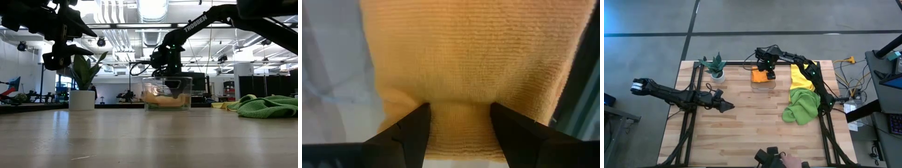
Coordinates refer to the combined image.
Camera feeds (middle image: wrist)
- How far off is the orange towel at column 474, row 55 from whoever took this picture?
- Approx. 9.4 cm.
- Is pixel column 378, row 108 nearer to the camera than pixel column 394, row 33, or the other way round?
- Pixel column 394, row 33.
- At what distance from the camera does pixel column 347, row 91 appear?
- Approx. 14.8 cm.
- Depth check: which is nearer the camera, pixel column 585, row 12 or pixel column 583, row 111?
- Pixel column 585, row 12.
- Which object, pixel column 556, row 87 or pixel column 581, row 53, has more distance to the camera?
- Pixel column 581, row 53.
- Compute the norm of the vector from pixel column 347, row 91 to the orange towel at column 474, row 55.
- Approx. 13.0 cm.
- Please estimate how far pixel column 378, row 108 lies from pixel column 556, row 87.
- Approx. 15.6 cm.
